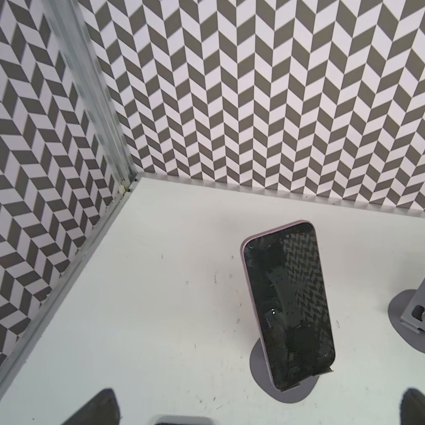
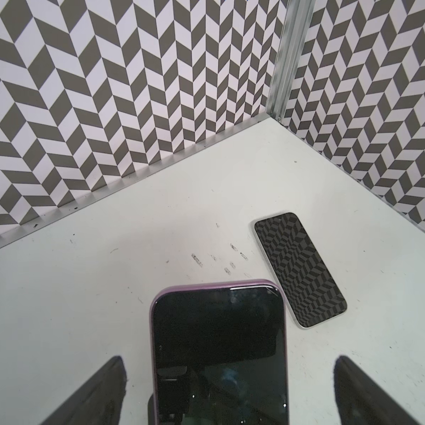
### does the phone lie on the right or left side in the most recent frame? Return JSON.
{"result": "right"}

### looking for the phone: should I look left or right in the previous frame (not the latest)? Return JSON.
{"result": "right"}

